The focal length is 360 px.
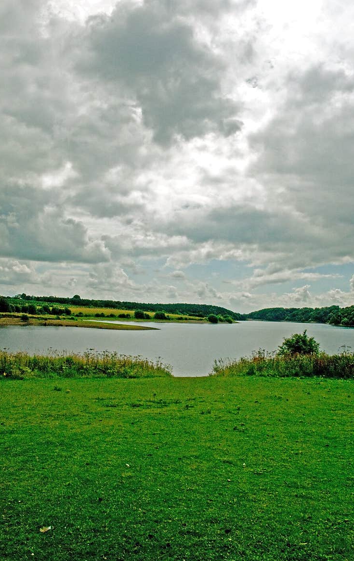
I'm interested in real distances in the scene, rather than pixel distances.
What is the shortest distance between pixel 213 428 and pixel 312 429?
270 centimetres

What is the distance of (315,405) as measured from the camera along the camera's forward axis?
13.2 meters

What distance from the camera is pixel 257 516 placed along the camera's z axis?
217 inches

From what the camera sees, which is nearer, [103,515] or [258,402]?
[103,515]

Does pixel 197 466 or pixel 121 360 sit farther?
pixel 121 360

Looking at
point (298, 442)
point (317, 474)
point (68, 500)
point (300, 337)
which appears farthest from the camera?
point (300, 337)

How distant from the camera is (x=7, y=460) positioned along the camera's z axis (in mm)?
7294

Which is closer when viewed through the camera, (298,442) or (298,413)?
(298,442)

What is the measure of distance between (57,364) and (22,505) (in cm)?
1596

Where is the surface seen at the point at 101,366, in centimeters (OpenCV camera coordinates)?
(-440, 514, 2117)

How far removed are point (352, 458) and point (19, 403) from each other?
10.1m

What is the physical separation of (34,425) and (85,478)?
377 cm

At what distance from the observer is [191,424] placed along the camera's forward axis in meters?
10.2

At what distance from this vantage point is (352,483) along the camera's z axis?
6.74 meters

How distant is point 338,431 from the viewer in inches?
387

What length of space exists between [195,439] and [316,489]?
10.2 feet

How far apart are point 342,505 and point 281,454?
2153 mm

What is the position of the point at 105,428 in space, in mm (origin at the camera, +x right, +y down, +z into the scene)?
(-1882, 3921, 9528)

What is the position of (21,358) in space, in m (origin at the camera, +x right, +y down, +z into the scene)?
(-9.19, 4.72, 21.32)

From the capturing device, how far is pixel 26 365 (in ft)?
67.7

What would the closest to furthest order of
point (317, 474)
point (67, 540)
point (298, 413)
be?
point (67, 540) < point (317, 474) < point (298, 413)

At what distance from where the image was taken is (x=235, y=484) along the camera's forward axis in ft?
21.4

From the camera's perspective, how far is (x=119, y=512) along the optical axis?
5545 millimetres
